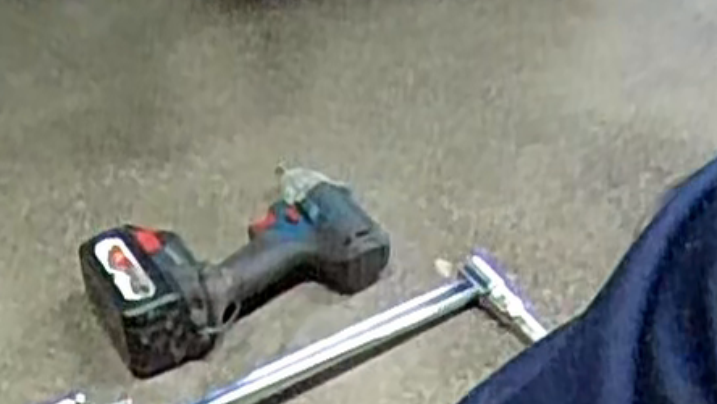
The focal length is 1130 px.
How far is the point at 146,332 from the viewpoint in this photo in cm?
87.8

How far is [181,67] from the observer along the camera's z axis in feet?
3.790

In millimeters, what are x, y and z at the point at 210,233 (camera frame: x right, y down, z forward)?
(-137, 29, 1041)

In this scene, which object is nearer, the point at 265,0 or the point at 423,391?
the point at 423,391

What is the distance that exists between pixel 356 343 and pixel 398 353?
0.038 m

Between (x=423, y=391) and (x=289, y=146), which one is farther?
(x=289, y=146)

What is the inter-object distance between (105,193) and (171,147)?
0.262 ft

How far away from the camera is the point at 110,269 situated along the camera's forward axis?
2.935 ft

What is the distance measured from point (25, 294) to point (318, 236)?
0.877 feet

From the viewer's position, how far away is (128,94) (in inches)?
45.51

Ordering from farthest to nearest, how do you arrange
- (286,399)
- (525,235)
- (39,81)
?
(39,81) > (525,235) > (286,399)

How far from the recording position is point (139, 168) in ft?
3.575

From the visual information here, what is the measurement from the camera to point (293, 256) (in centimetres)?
94.5

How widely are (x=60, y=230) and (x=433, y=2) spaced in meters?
0.456

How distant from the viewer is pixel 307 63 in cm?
113.6

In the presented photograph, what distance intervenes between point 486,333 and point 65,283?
371mm

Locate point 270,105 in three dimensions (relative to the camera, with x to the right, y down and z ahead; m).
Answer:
(-0.087, -0.095, 1.114)

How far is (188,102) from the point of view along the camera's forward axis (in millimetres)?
1115

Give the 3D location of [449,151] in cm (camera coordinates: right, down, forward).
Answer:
(8.8, -4.9, 109.2)

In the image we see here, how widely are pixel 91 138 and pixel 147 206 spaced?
0.102 meters

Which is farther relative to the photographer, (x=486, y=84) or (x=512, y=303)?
(x=486, y=84)

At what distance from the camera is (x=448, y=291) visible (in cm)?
94.9

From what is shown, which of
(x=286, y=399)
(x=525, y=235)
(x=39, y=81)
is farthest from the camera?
(x=39, y=81)
